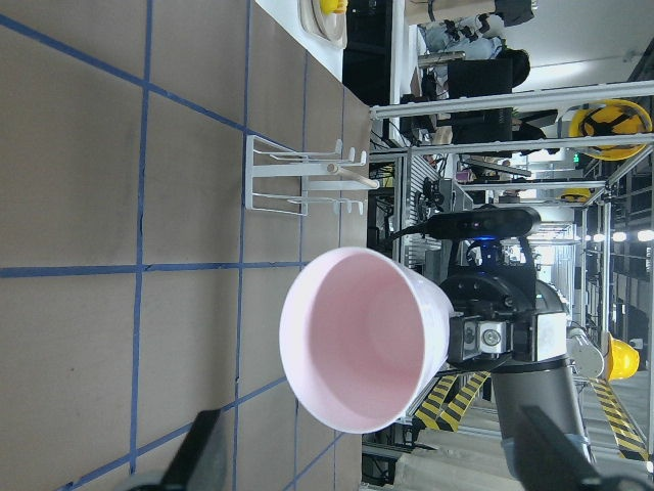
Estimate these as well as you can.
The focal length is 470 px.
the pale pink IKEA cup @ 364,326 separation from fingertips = 195 mm
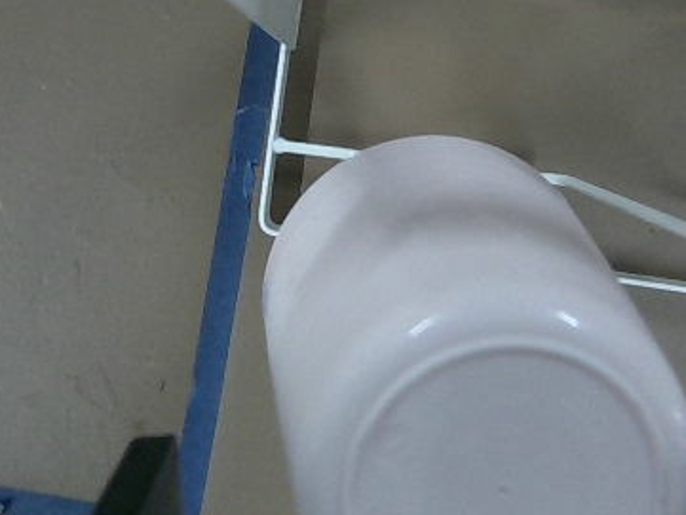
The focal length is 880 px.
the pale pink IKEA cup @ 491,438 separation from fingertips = 45 mm
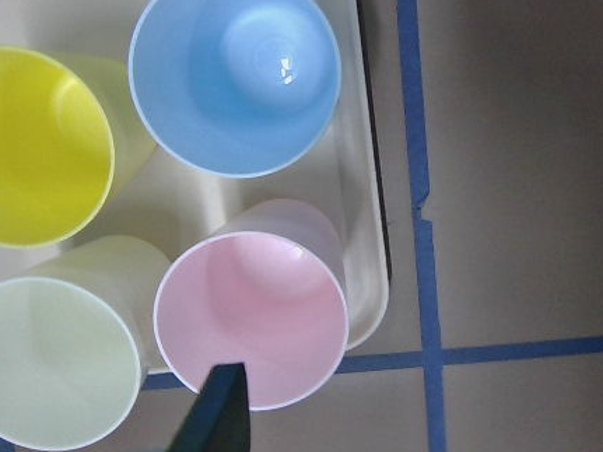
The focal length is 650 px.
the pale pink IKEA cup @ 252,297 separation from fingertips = 199 mm
